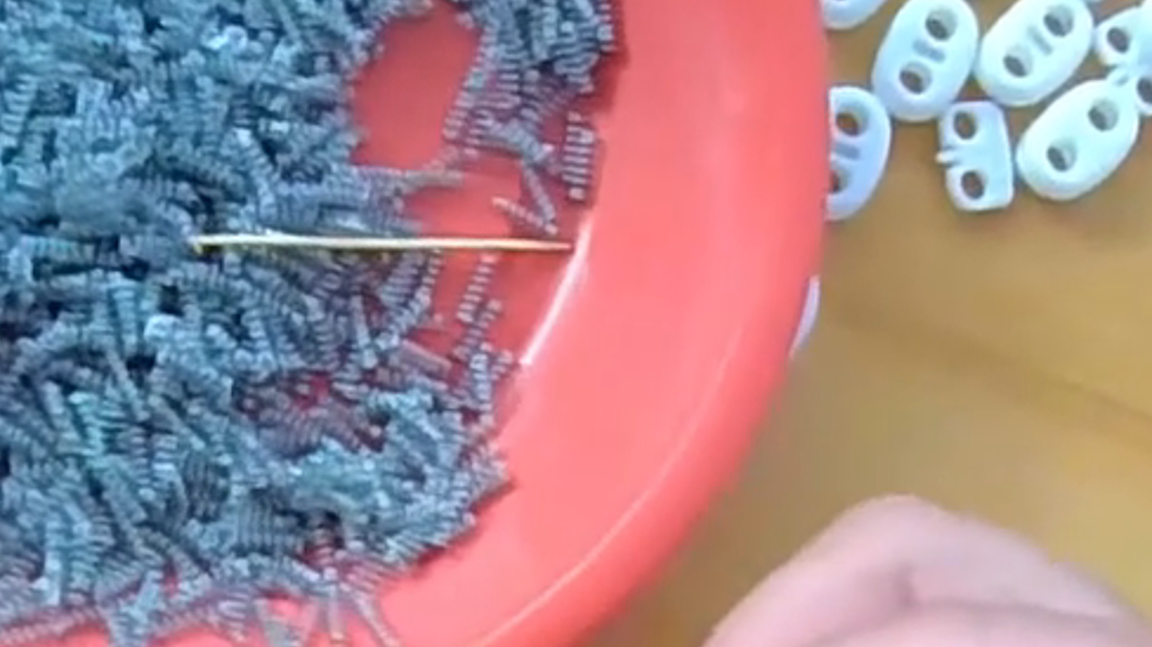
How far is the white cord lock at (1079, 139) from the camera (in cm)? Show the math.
Edge pixels: (1030, 190), (1134, 86)
Real size ≈ 2.5 cm
Size in the image = √((1134 - 1030)² + (190 - 86)²) = 147 px
Focal length ≈ 1510 px
Distance = focal length · real size / size in the image = 1510 · 2.5 / 147 = 25.7 cm
